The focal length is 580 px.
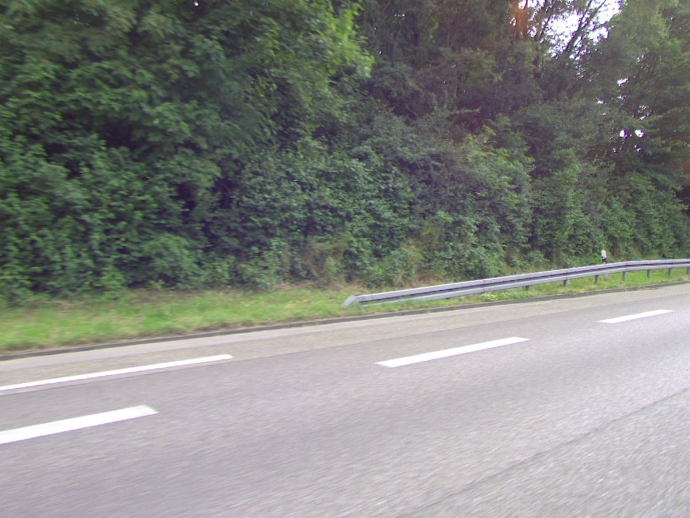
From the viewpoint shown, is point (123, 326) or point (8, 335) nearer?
point (8, 335)

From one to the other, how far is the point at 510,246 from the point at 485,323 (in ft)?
32.8

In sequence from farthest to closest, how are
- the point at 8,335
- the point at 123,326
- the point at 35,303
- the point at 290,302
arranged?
the point at 290,302 → the point at 35,303 → the point at 123,326 → the point at 8,335

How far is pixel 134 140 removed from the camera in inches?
448

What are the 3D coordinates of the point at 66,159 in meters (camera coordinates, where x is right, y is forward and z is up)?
(-5.05, 10.36, 1.73)

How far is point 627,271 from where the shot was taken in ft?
63.8

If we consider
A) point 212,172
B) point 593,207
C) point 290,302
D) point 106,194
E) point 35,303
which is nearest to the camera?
point 35,303

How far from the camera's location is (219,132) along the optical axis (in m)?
11.7

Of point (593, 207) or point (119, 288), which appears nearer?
point (119, 288)

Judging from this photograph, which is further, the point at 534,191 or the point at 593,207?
the point at 593,207

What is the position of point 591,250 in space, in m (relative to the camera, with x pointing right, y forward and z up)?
(9.89, 23.34, 0.32)

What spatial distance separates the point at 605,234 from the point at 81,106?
20.6 metres

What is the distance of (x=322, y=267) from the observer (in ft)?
45.8

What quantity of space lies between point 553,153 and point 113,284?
1790 cm

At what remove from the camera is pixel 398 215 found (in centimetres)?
1611

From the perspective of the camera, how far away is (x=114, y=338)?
7.94m

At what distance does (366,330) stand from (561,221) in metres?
15.1

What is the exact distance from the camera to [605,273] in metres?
18.1

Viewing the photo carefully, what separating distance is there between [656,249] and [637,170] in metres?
4.03

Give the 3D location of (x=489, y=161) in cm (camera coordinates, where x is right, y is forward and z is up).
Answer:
(489, 1952, 318)

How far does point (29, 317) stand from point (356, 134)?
1108 cm

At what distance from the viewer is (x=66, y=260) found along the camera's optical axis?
32.2 feet

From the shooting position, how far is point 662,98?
95.0ft
